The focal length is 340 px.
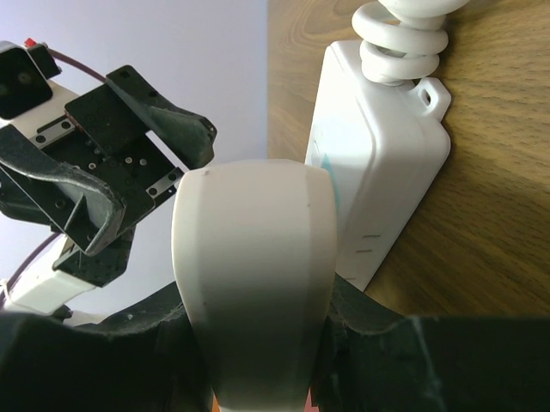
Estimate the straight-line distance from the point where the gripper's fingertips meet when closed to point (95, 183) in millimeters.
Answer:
107

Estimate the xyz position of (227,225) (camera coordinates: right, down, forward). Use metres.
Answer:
(-0.010, 0.003, 0.066)

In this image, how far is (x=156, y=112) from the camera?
0.797 ft

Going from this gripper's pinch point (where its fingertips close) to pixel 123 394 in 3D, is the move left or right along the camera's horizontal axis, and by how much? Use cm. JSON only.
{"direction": "left", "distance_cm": 2.0}

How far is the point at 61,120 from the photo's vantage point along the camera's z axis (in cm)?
25.4

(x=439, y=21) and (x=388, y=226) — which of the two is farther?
(x=388, y=226)

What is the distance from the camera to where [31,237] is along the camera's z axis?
2.298 feet

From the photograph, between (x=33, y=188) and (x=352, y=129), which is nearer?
(x=352, y=129)

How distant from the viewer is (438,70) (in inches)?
4.96

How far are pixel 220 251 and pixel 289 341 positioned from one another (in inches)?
1.10

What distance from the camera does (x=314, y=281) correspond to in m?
0.070

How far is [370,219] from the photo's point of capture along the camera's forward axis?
14.7 centimetres

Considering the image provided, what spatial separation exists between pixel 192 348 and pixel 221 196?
0.042m

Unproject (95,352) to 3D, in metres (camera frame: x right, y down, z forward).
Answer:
(-0.025, 0.020, 0.046)

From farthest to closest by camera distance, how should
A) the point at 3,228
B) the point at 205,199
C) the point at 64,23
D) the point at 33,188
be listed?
the point at 3,228
the point at 64,23
the point at 33,188
the point at 205,199

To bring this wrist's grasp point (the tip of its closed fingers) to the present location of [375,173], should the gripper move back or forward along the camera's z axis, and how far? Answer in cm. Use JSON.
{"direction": "back", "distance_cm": 2.3}

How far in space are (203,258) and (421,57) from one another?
106mm

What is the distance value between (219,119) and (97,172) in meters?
0.487

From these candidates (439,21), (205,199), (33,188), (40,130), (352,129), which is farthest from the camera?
(40,130)

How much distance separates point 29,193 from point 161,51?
1.715ft

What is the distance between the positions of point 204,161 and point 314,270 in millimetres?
202

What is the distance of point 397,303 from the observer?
0.545ft

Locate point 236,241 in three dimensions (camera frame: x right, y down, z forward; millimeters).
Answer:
(-8, 7, 67)

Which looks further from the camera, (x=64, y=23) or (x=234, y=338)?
(x=64, y=23)

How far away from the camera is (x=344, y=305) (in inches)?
3.18

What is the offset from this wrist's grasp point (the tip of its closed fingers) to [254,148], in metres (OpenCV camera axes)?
(-0.043, -0.150, 0.597)

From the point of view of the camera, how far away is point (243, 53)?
666mm
